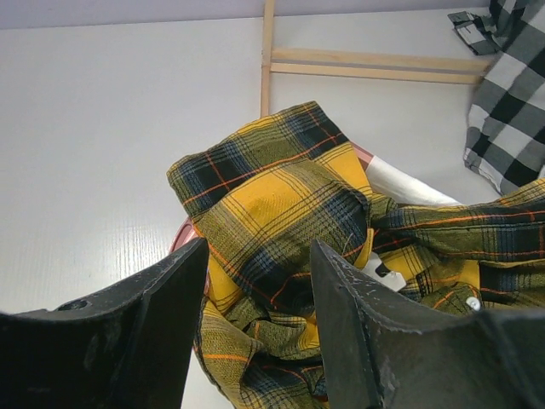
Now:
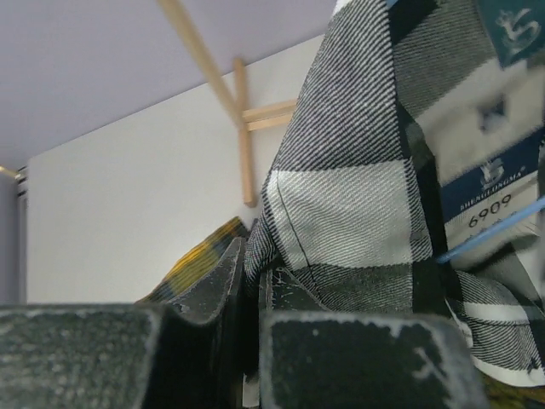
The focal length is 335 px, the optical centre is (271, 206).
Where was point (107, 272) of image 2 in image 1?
[77, 171]
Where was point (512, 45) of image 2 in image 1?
out of view
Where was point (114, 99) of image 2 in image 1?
out of view
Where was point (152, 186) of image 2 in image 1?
[152, 95]
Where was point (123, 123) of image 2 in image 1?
[126, 26]
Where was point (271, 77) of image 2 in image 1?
[298, 32]
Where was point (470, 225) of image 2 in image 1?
out of view
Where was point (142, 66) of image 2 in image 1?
out of view
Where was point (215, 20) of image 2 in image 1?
out of view
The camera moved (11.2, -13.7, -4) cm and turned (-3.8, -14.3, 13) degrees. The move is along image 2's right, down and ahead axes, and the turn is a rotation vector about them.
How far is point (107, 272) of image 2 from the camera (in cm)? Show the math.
In image 1: (77, 171)
Lens distortion: small
With the camera's turn undone = (77, 171) rotated by (3.8, 14.3, -13) degrees = (170, 185)
Parallax in y = 185 − 272 = -87 px
Pixels from centre = 185 − 206 = -21 px
Depth = (focal length × move down − pixels from centre × move ahead) / parallax = (335 × (-13.7) − (-21) × (-4)) / (-87) = (-4589.5 − 84) / (-87) = -4673.5 / (-87) = 53.7 cm
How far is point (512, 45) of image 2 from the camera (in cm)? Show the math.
In image 1: out of view, so can't triangulate
Depth by eye ≈ 11.4 cm
